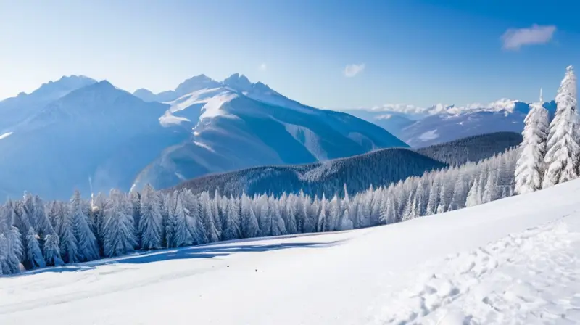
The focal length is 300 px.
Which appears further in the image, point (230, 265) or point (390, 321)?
point (230, 265)

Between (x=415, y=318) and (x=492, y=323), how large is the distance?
1.85 m

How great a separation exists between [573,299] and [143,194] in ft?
185

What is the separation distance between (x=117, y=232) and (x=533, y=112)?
59.2m

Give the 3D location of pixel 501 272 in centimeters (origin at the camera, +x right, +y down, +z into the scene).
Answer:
(642, 334, 924)

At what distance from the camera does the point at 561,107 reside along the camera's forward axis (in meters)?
33.5

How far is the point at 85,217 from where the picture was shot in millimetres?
46062

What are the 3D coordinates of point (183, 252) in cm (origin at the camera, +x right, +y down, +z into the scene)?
(-1384, 1167, 3962)

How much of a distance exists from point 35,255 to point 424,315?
4796 centimetres

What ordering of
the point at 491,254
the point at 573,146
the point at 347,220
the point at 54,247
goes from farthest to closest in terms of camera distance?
the point at 347,220 > the point at 54,247 > the point at 573,146 > the point at 491,254

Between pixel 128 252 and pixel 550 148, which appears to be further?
pixel 128 252

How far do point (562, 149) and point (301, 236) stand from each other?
3506cm

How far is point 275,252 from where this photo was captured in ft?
105

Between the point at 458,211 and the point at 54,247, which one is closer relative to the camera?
the point at 458,211

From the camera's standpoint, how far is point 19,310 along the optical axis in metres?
18.4

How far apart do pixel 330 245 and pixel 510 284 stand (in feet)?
83.4

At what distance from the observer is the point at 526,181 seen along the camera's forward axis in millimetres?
36125

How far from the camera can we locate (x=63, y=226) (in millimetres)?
43438

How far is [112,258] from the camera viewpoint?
39750mm

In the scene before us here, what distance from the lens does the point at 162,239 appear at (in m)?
52.4

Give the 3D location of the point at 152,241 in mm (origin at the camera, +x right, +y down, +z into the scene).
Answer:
(-22652, 13089, 50125)

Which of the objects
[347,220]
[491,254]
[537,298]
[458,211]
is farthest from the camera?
[347,220]

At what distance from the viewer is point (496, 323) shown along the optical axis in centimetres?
691
